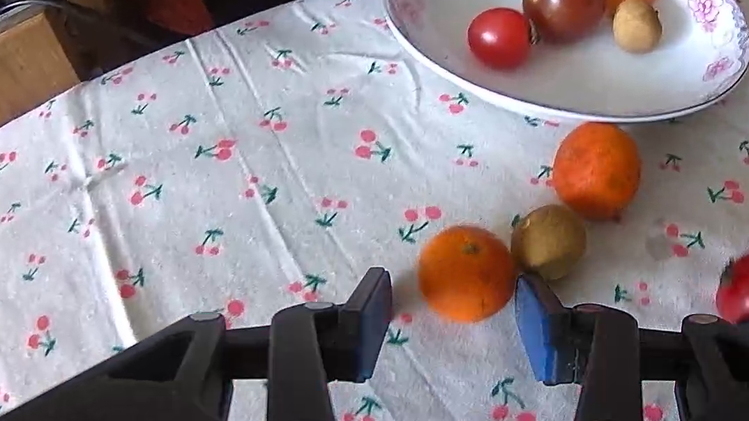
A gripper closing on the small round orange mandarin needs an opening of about 3.0 cm.
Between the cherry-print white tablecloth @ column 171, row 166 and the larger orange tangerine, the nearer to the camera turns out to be the larger orange tangerine.
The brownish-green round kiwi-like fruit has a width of 2.3 cm.
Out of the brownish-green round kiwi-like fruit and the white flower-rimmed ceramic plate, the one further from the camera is the white flower-rimmed ceramic plate.
